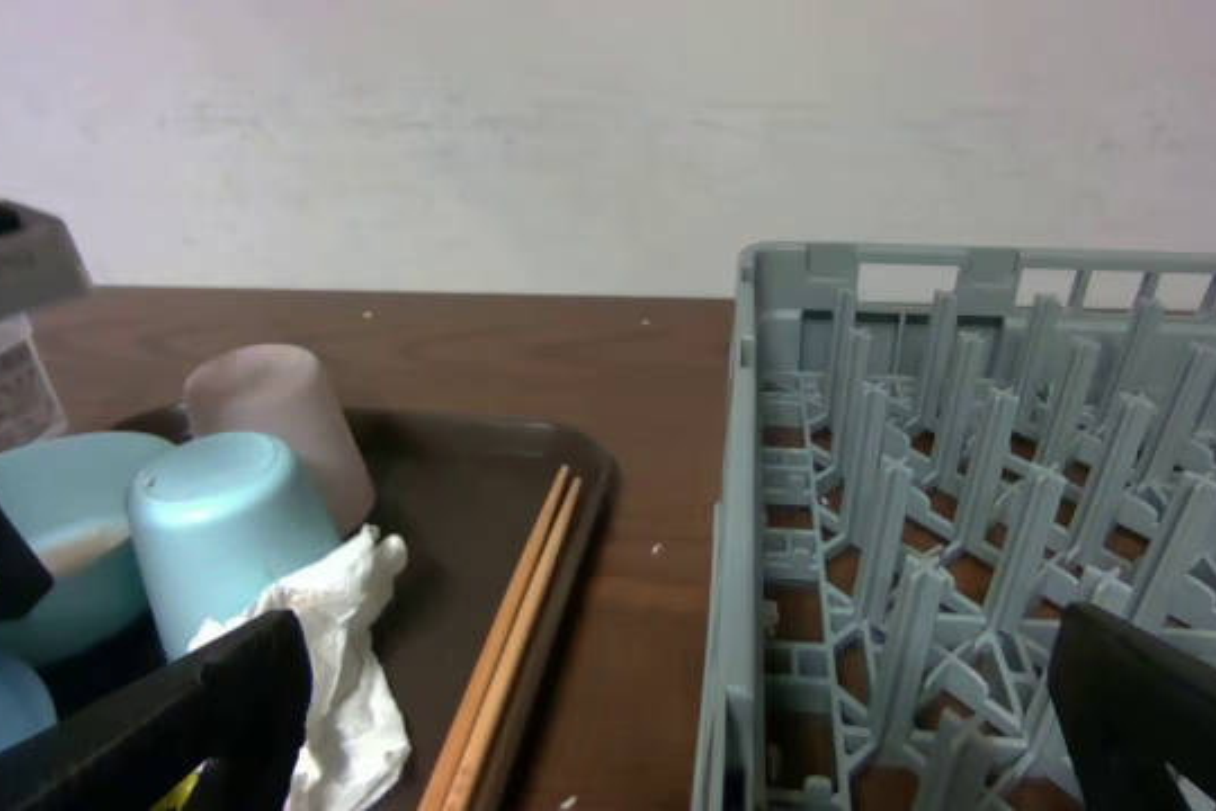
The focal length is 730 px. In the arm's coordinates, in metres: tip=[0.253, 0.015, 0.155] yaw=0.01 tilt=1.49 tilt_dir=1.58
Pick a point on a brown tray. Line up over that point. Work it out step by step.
Brown tray: pixel (465, 471)
Going straight down, the gripper lands: below the image
Gap right in the image ≈ -0.124 m
Gap up in the image ≈ 0.266 m
Image right, in the arm's axes = (cos(yaw), sin(yaw)) = (cos(0.01), sin(0.01)) = (1.000, 0.010)
Image up, in the arm's axes = (-sin(yaw), cos(yaw)) = (-0.010, 1.000)
Move = gap right × image right + gap up × image up = -0.124 × (1.000, 0.010) + 0.266 × (-0.010, 1.000) = (-0.127, 0.265) m
Goal = tip + move = (0.253, 0.015) + (-0.127, 0.265) = (0.126, 0.280) m
Length of the move = √((-0.127)² + 0.265²) = 0.294 m
Lined up before moving (within 0.02 m)? 0.294 ≥ 0.02, so no
